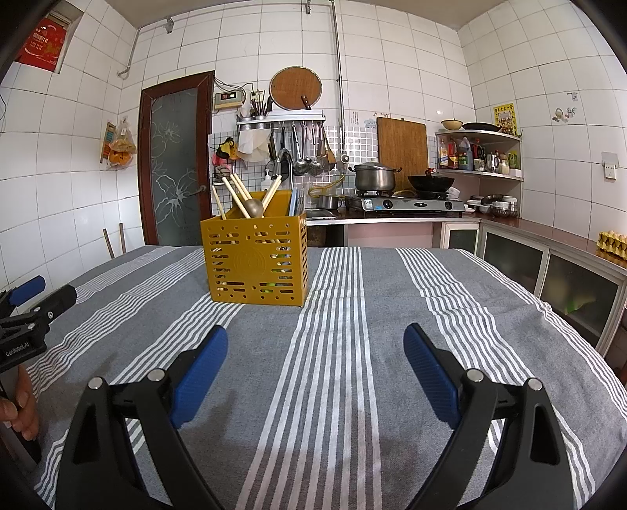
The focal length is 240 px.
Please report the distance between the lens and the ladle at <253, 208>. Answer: Seen from the camera, the ladle at <253, 208> lies at a depth of 349 millimeters.
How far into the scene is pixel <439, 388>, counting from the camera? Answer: From the viewpoint of this photo, pixel <439, 388> is 70 millimeters away.
